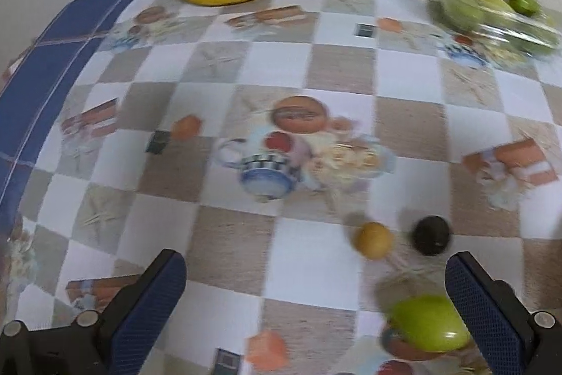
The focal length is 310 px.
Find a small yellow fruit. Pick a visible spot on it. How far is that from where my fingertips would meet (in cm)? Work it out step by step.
Where the fingertips would meet: pixel (312, 241), depth ≈ 13.1 cm
Small yellow fruit: pixel (373, 239), depth ≈ 20.0 cm
Ahead = object depth - fingertip depth = 20.0 - 13.1 = 6.9 cm
Right of the fingertips ≈ 4.0 cm
Down from the fingertips ≈ 1.8 cm
Total distance = √(ahead² + right² + down²) = √(6.9² + 4.0² + 1.8²) = 8.2 cm
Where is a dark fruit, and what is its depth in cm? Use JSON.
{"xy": [430, 234], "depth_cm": 19.9}
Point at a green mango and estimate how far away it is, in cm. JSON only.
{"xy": [427, 321], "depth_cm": 16.2}
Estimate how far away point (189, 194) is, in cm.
24.4
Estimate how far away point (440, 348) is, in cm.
15.7
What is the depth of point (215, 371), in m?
0.177
